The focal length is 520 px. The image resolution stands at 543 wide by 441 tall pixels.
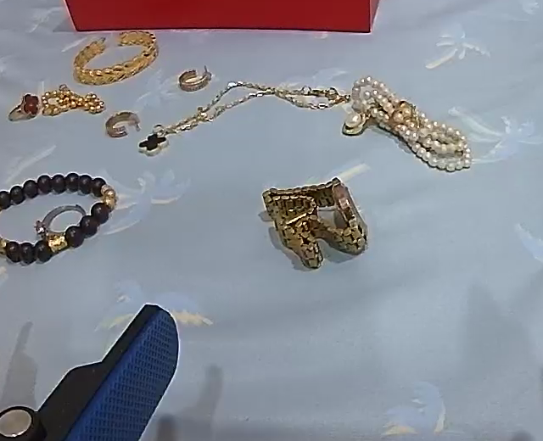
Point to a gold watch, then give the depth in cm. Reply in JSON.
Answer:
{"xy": [316, 223], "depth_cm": 19.2}

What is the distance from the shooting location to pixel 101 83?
0.314 metres

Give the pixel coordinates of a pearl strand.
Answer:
(413, 125)

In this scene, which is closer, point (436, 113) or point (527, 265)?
point (527, 265)

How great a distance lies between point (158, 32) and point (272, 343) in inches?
10.56

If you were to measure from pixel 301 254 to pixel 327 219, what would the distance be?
0.072ft

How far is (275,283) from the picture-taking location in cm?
18.9

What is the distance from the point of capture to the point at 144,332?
10.7cm

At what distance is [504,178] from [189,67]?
0.654 ft

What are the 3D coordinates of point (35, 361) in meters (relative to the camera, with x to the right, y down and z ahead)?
(-0.089, 0.052, 0.175)

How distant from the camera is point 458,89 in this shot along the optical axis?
0.868 feet

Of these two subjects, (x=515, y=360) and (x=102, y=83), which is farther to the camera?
(x=102, y=83)

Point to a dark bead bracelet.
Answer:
(46, 219)

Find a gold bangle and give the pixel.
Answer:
(116, 58)

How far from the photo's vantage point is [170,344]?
119 mm

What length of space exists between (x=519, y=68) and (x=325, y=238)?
0.572ft

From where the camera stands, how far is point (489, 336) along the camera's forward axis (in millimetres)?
159

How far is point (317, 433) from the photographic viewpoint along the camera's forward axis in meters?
0.146

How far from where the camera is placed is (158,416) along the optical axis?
15.6 cm

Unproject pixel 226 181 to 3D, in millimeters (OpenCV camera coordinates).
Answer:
(-20, -17, 232)

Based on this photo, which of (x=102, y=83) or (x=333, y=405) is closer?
(x=333, y=405)
